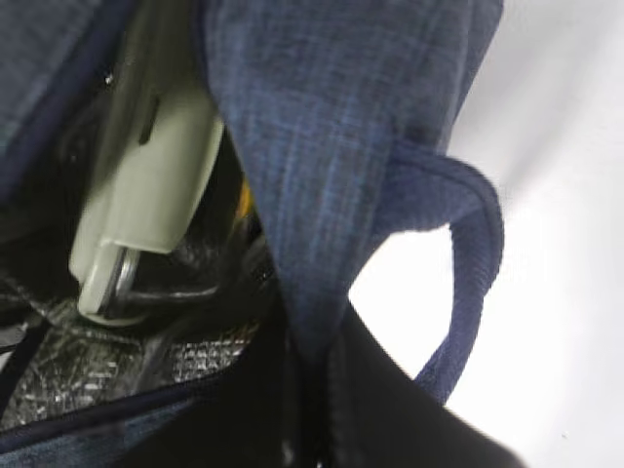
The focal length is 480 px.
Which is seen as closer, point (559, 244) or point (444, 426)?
point (444, 426)

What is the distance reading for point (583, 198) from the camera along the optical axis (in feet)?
0.89

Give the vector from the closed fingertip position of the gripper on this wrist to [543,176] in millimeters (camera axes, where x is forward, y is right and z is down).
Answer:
(154, 132, -48)

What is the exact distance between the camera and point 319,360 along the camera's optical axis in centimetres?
9.4

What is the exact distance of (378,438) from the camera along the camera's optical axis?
0.06m

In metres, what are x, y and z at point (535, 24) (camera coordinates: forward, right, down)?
(0.266, 0.122, -0.106)

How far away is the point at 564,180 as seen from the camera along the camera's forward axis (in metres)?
0.27

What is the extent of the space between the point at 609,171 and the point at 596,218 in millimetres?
27

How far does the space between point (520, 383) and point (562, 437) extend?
0.131 feet

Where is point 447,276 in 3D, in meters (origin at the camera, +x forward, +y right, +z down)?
(0.292, 0.081, 0.037)

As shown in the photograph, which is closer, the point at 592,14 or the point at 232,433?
the point at 232,433

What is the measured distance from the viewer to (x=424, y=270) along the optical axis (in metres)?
0.29

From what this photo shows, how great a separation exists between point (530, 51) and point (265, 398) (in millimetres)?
263

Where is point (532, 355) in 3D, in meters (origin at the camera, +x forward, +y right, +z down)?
(0.287, 0.130, 0.083)

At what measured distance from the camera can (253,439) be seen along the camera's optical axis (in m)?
0.06

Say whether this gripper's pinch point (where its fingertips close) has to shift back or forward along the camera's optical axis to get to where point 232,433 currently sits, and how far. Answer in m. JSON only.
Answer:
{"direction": "back", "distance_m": 0.059}

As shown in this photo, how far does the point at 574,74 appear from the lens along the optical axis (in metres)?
0.27

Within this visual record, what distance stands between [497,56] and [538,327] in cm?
15.9

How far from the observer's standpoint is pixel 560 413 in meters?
0.29

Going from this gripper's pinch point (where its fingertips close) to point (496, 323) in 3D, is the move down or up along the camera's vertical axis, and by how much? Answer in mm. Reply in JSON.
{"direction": "down", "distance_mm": 39}

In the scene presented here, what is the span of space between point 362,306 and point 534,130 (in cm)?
14.6

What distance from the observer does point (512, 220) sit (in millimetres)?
281

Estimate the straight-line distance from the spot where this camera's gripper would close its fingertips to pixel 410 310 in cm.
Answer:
19.1

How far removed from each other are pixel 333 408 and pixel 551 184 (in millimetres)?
248

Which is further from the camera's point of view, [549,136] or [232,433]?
[549,136]
